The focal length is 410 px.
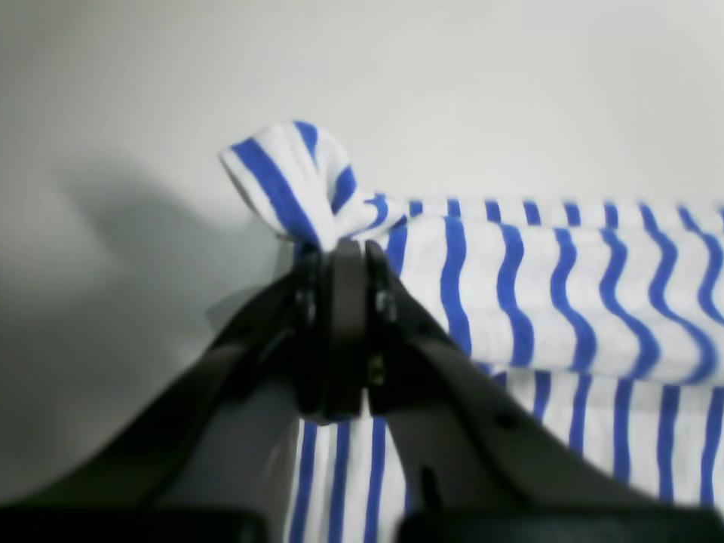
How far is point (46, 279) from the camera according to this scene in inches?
8.52

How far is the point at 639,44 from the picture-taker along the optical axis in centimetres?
21.9

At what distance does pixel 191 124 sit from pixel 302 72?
0.069m

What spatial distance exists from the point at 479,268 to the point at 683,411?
0.118 meters

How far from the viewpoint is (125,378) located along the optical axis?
0.673 ft

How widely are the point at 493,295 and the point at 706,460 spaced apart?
12.5 centimetres

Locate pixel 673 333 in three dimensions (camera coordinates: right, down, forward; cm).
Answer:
(13.9, 2.8, 19.1)

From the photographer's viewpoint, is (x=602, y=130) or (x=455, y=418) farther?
(x=602, y=130)

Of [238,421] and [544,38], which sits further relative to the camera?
[544,38]

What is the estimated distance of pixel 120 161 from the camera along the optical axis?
0.227 meters

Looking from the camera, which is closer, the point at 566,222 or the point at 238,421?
the point at 238,421

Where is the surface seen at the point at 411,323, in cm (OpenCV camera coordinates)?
(1.0, 1.1, 8.7)

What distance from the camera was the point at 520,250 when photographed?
0.198 m

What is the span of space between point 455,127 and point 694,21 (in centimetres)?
13.4

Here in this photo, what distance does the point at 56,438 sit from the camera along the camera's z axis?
0.656 ft

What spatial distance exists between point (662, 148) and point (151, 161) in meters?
0.267

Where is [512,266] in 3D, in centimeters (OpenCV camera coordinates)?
(7.0, -0.2, 19.8)

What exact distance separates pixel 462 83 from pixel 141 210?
7.37 inches

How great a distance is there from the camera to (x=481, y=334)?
0.185 metres

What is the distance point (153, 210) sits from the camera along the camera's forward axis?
22.0 cm

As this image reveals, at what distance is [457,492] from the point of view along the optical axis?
66 mm
